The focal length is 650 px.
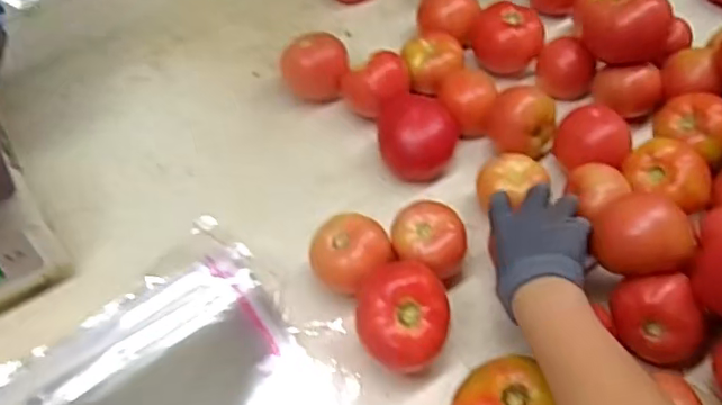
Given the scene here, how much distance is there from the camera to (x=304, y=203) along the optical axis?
2.324 ft

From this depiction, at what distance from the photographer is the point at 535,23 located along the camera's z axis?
2.523 ft

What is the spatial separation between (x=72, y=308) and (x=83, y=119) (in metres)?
0.255

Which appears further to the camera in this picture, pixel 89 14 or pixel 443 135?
pixel 89 14

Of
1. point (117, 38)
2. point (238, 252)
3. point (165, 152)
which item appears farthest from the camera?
point (117, 38)

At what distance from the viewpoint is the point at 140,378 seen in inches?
23.24

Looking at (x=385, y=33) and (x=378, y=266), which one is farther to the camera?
(x=385, y=33)

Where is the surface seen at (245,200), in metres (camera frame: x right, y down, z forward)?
(-0.123, -0.001, 0.717)

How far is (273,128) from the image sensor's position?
0.768 metres

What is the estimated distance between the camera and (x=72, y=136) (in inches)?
31.16

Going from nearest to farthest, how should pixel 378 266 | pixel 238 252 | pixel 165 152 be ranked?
1. pixel 378 266
2. pixel 238 252
3. pixel 165 152

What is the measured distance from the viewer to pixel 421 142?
27.23 inches

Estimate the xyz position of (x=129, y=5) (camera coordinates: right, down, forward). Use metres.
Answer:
(-0.309, -0.266, 0.918)

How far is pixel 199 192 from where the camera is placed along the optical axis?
731 millimetres

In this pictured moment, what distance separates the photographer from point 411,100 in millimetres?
708

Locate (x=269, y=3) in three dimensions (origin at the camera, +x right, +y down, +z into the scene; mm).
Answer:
(-123, -270, 907)

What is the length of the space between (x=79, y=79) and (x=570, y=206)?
0.619m

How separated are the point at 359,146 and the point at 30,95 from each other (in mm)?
405

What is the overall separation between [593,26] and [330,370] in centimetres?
46.9

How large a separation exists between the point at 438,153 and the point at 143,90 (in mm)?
381

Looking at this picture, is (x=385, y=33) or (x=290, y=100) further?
(x=385, y=33)

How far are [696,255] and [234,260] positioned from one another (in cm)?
43.7

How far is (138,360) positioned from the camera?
603mm
